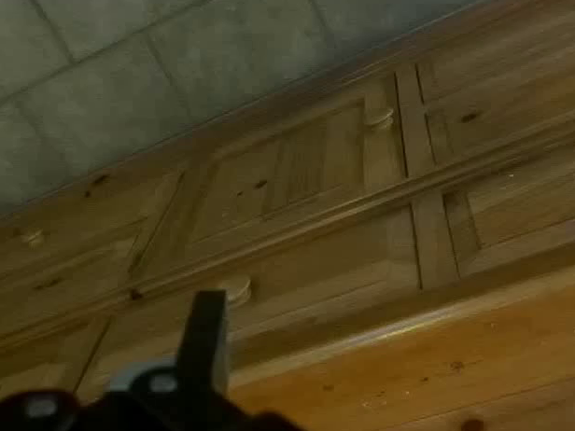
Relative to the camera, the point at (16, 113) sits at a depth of 4.5 feet.
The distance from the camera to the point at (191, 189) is 3.4 feet.
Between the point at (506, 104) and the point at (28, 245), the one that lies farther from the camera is the point at (28, 245).
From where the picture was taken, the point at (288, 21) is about 4.1 feet away.
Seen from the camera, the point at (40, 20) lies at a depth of 4.2 feet.
